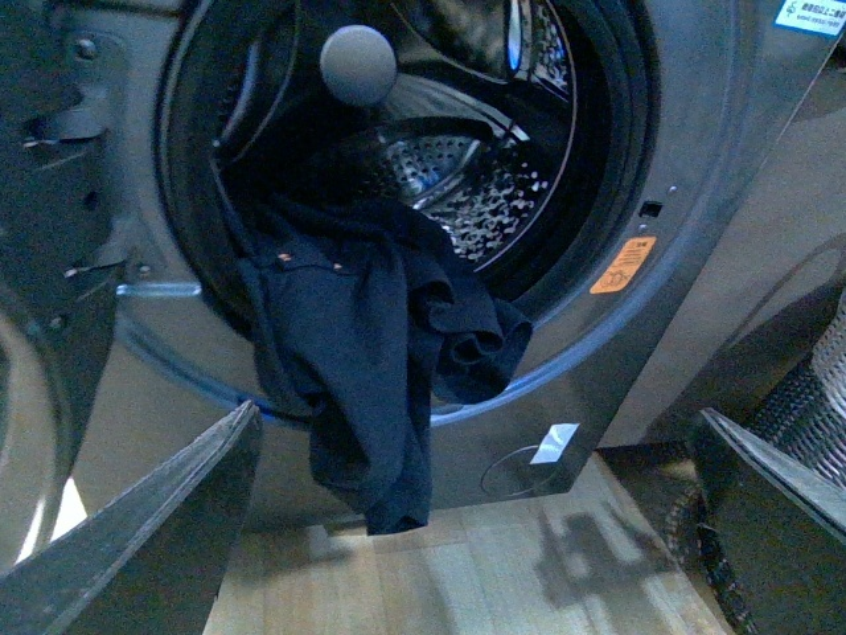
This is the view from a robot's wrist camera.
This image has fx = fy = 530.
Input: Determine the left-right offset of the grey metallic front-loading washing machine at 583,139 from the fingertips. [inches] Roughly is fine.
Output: right 5 inches
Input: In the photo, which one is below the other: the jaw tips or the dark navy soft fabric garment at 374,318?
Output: the jaw tips
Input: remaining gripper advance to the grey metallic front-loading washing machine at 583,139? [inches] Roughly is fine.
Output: approx. 15 inches
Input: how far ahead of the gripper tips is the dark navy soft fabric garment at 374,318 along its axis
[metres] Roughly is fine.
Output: approx. 0.25 metres
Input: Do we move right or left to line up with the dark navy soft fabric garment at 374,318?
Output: left
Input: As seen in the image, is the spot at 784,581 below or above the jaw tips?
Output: below
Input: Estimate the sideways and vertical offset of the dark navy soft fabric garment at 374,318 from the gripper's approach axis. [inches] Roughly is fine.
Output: left 2 inches / down 5 inches
